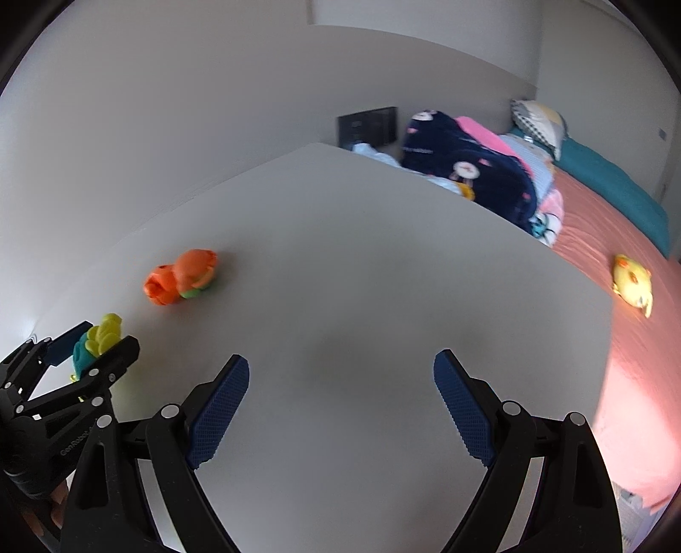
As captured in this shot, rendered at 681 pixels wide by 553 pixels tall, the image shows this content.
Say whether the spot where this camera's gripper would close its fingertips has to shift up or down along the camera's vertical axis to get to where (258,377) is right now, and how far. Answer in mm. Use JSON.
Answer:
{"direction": "down", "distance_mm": 21}

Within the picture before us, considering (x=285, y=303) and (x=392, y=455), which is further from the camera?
(x=285, y=303)

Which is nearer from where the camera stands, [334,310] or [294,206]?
[334,310]

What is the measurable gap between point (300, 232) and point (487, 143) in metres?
0.456

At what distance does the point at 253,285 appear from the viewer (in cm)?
20.3

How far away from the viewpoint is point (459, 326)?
0.170 meters

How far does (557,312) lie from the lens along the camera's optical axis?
0.170 meters

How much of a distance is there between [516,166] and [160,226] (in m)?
0.592

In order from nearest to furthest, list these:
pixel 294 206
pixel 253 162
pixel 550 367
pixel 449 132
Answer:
pixel 550 367 < pixel 294 206 < pixel 253 162 < pixel 449 132

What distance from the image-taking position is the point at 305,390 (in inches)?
5.84

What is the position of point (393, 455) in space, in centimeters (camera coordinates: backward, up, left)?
(-12.1, -9.3, -2.9)

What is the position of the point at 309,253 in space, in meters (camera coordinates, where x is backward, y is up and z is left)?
(-0.223, 0.029, 0.027)

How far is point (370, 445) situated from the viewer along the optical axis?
0.126 m

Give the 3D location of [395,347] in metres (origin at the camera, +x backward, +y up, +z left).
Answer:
(-0.164, -0.039, -0.035)

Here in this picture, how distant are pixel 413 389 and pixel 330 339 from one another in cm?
6.2

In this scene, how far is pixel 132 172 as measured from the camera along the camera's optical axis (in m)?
0.223

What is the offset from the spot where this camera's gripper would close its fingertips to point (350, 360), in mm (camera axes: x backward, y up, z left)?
(-31, -10, -5)

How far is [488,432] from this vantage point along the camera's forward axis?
0.062 m

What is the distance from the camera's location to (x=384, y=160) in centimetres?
45.2

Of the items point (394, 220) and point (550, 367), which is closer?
point (550, 367)

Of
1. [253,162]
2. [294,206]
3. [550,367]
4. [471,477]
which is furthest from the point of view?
[253,162]

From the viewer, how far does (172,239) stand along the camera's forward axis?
9.94 inches

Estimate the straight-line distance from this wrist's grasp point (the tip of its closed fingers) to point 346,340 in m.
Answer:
0.040

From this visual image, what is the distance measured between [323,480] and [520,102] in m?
1.832

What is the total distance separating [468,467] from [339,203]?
0.860 feet

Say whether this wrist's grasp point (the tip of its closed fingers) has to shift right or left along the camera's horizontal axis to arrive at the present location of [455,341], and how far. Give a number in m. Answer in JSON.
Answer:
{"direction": "right", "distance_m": 0.077}

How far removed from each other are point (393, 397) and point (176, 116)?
0.371 meters
